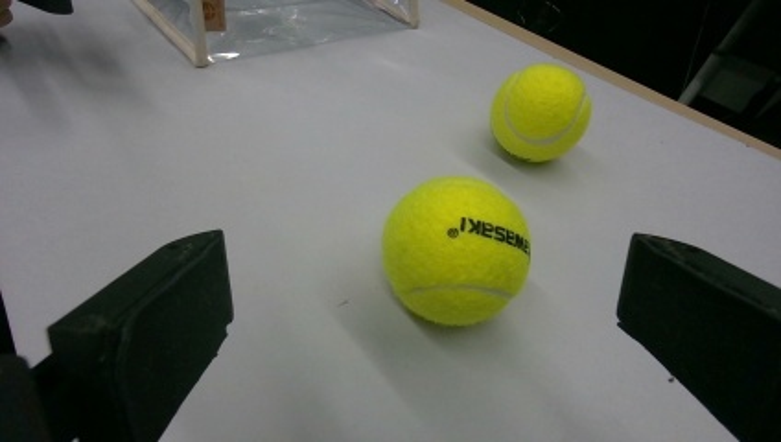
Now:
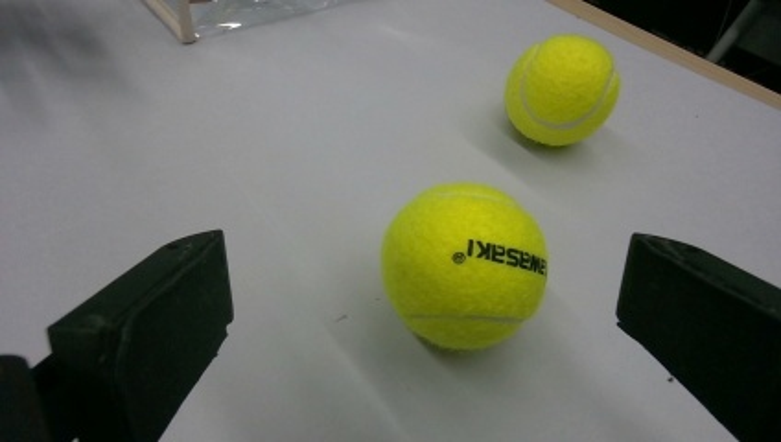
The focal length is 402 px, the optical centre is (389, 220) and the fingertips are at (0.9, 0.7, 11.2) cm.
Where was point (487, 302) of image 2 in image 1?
[478, 273]
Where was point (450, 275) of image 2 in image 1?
[445, 248]
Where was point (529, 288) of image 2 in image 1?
[515, 262]
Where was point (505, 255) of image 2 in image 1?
[493, 231]
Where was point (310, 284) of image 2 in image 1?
[313, 274]
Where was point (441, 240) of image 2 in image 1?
[437, 218]
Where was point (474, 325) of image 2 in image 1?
[466, 294]
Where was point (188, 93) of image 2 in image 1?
[201, 108]
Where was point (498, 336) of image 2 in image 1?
[488, 308]
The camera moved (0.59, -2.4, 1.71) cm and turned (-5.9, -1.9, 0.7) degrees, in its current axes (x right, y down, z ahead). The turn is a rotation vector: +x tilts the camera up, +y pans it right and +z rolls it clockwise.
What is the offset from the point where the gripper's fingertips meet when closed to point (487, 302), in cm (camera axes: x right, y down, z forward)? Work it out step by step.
In image 1: (478, 273)
Lens distortion: small
Without the rotation = (478, 273) rotated by (5.9, 1.9, -0.7) degrees = (492, 230)
Shift in y = 230 − 302 = -72 px
Pixels from centre = 230 − 220 = 10 px
Depth = (focal length × move down − pixels from centre × move ahead) / shift = (402 × (-2.4) − 10 × 1.71) / (-72) = (-964.8 − 17.1) / (-72) = -981.9 / (-72) = 13.6 cm
Right of the camera = (x − centre x) × depth / focal length = (487 − 389) × 13.6 / 402 = 3.3 cm
Down from the camera = (y − centre y) × depth / focal length = (302 − 220) × 13.6 / 402 = 2.8 cm
Offset = (right, down, depth) − fingertips = (3.3, 2.8, 13.6) − (0.9, 0.7, 11.2) = (2.4, 2.1, 2.4) cm
If I closed now, would that point be between the fingertips? no
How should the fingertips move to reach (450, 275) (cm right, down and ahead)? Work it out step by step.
In image 1: (445, 248)
Lens distortion: small
Without the rotation = (445, 248) rotated by (5.9, 1.9, -0.7) degrees = (459, 206)
Shift in y = 206 − 275 = -69 px
Pixels from centre = 206 − 220 = -14 px
Depth = (focal length × move down − pixels from centre × move ahead) / shift = (402 × (-2.4) − (-14) × 1.71) / (-69) = (-964.8 − (-23.94)) / (-69) = -940.86 / (-69) = 13.6 cm
Right of the camera = (x − centre x) × depth / focal length = (450 − 389) × 13.6 / 402 = 2.1 cm
Down from the camera = (y − centre y) × depth / focal length = (275 − 220) × 13.6 / 402 = 1.9 cm
Offset = (right, down, depth) − fingertips = (2.1, 1.9, 13.6) − (0.9, 0.7, 11.2) = (1.2, 1.2, 2.4) cm
If I closed now, would that point be between the fingertips? no
